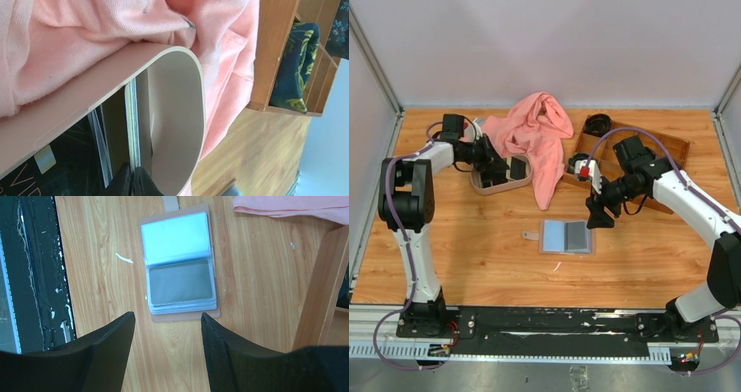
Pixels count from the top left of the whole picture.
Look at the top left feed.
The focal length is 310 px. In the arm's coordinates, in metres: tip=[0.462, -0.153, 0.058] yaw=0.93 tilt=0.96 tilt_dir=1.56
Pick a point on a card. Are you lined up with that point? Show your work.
Card: at (132, 132)
Where the gripper would land if lowered vertically: (108, 154)
Error right in the image ≈ 0.019 m
Error up in the image ≈ 0.008 m
Image right, in the arm's axes = (cos(yaw), sin(yaw)) = (cos(0.93), sin(0.93)) = (0.598, 0.802)
Image up, in the arm's axes = (-sin(yaw), cos(yaw)) = (-0.802, 0.598)
Move = error right × image right + error up × image up = 0.019 × (0.598, 0.802) + 0.008 × (-0.802, 0.598) = (0.005, 0.020) m
Goal = tip + move = (0.462, -0.153) + (0.005, 0.020) = (0.467, -0.133) m
Distance to move = √(0.005² + 0.020²) = 0.021 m
Lined up (within 0.02 m)? 0.021 ≥ 0.02, so no
